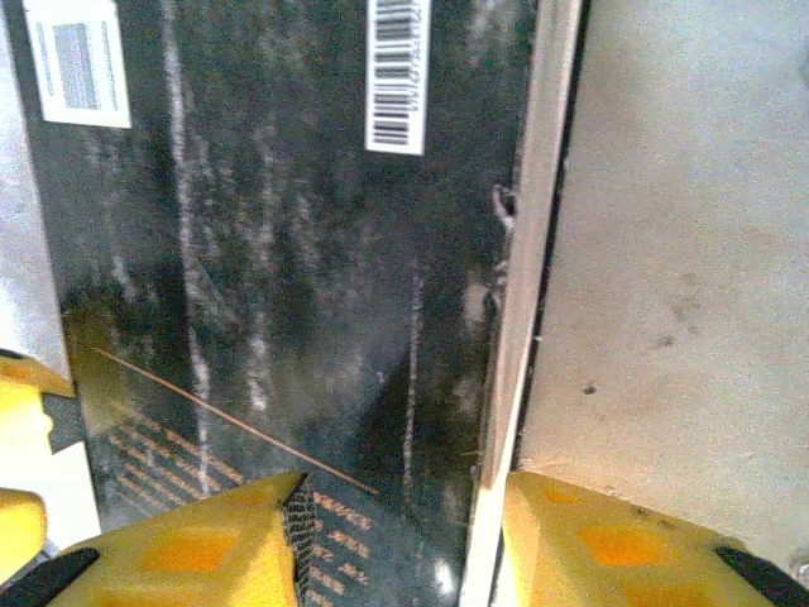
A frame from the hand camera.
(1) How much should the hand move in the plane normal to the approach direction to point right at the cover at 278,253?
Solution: Move the gripper 1.0 inches left and 1.6 inches up.
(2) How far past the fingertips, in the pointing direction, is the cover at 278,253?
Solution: The cover at 278,253 is 0.8 inches ahead.
